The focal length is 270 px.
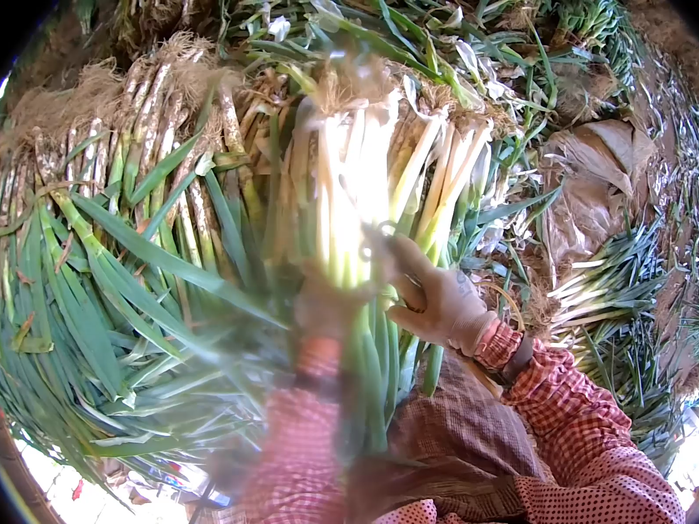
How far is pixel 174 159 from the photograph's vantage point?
0.38 meters

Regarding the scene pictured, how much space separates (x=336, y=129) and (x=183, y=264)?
32.6 cm

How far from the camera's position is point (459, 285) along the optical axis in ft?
0.93

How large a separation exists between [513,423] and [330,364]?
0.34m

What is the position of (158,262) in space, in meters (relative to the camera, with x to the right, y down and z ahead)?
(-0.301, -0.005, 0.346)

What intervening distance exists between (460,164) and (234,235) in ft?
1.50

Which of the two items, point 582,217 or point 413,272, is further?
point 582,217

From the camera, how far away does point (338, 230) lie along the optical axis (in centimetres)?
40.4

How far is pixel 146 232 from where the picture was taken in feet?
1.20

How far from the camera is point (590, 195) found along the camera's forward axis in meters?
0.72

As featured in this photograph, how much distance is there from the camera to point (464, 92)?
1.603 ft

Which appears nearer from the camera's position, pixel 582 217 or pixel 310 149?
pixel 310 149

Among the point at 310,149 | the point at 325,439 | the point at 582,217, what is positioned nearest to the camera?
the point at 325,439

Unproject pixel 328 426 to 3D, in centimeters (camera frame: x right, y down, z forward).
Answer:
(-2.8, 19.7, 28.1)

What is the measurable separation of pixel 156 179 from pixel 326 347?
40.4cm

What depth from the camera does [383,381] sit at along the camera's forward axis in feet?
1.38

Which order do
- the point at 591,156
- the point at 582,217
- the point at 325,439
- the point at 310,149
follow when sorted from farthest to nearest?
the point at 582,217 > the point at 591,156 > the point at 310,149 > the point at 325,439

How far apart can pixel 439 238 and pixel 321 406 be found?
13.44 inches

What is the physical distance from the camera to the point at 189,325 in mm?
477

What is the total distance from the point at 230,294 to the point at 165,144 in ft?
1.01

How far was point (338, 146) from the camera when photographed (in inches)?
15.94

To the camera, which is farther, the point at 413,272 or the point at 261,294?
the point at 261,294

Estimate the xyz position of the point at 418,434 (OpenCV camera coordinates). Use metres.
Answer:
(0.120, 0.307, 0.396)
